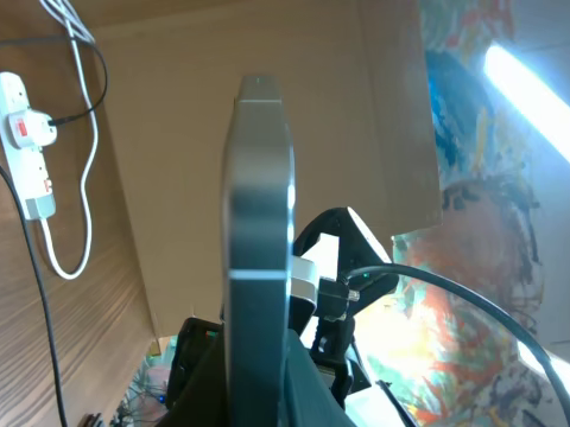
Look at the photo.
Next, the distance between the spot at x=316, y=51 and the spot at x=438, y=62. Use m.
~1.797 meters.
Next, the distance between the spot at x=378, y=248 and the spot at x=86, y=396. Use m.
~0.574 meters.
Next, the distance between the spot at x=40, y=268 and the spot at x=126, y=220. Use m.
~0.383 meters.
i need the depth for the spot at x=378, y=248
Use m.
~0.274 meters.
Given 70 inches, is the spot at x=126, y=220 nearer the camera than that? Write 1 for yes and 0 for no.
1
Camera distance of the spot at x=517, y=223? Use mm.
~2483 millimeters.
